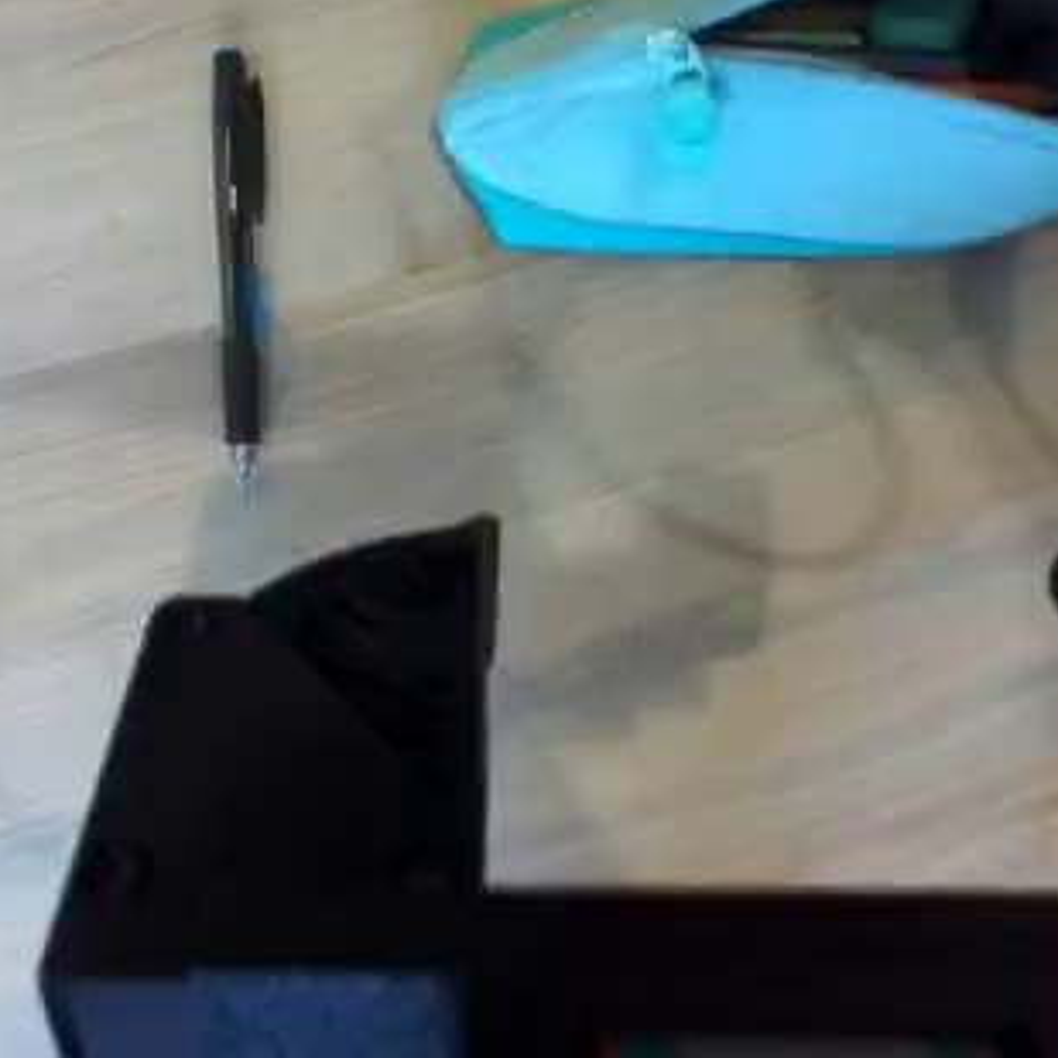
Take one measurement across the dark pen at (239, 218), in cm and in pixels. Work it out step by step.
True size ≈ 14.0 cm
Endpoints: (239, 49), (239, 481)
Size in pixels = 481 - 49 = 432 px
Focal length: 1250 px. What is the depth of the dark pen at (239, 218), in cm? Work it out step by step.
Depth = focal length × true size / size in pixels = 1250 × 14.0 / 432 = 40.5 cm
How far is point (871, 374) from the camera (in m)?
0.45
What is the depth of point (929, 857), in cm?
45.9
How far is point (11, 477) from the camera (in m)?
0.40
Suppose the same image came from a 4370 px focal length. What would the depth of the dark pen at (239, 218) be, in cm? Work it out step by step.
Depth = focal length × true size / size in pixels = 4370 × 14.0 / 432 = 141.6 cm
